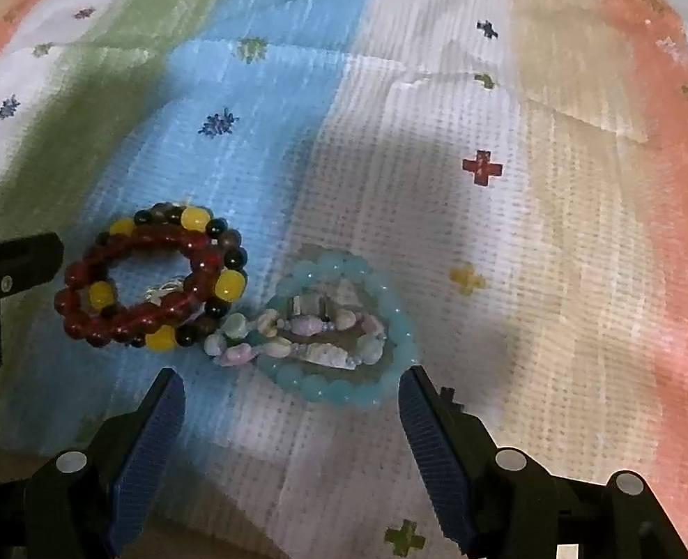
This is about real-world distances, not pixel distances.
distance from pixel (x=536, y=479) to pixel (x=262, y=316)?
Answer:
That's roughly 126 millimeters.
I want to know how far pixel (x=212, y=388) is from pixel (x=467, y=433).
Answer:
Looks like 116 millimeters.
how much further is pixel (x=212, y=388) than pixel (x=536, y=479) from the cam
Answer:
Pixel (x=212, y=388) sits 98 millimeters further back.
What's the depth to pixel (x=162, y=487)?
Answer:
Pixel (x=162, y=487) sits about 156 millimeters away.
Along the viewing direction, how far away is pixel (x=467, y=433)?
Answer:
Approximately 90 millimeters.
